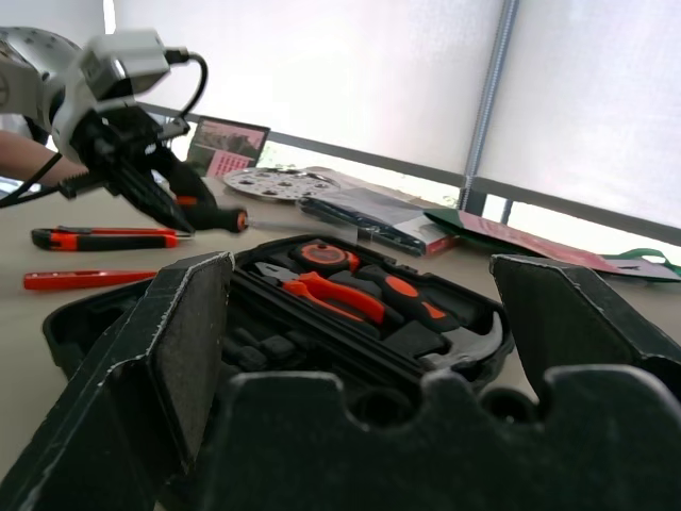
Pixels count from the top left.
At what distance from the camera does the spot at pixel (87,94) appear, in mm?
289 millimetres
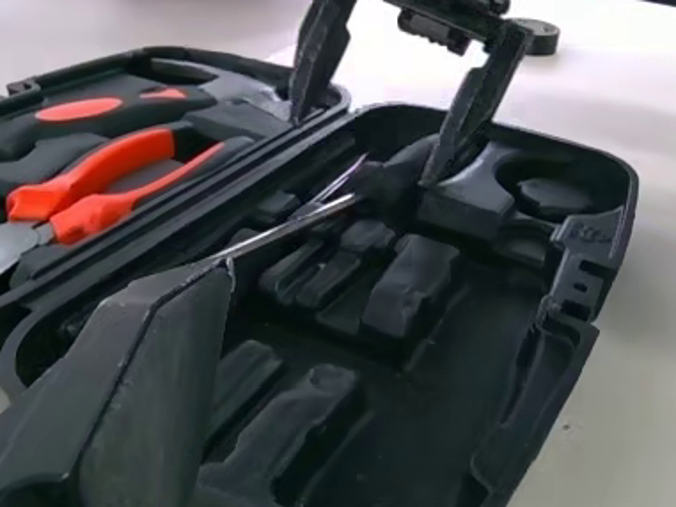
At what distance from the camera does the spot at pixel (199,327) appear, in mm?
91 millimetres
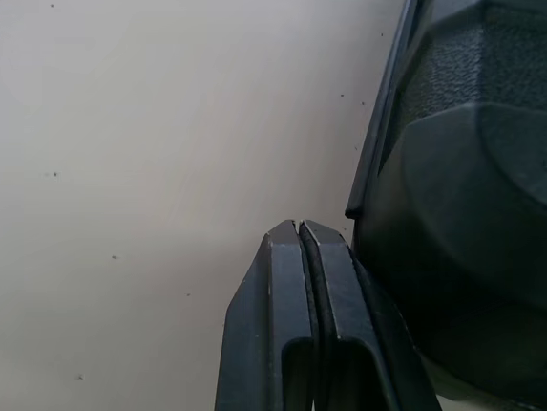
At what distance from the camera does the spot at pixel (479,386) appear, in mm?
71 millimetres
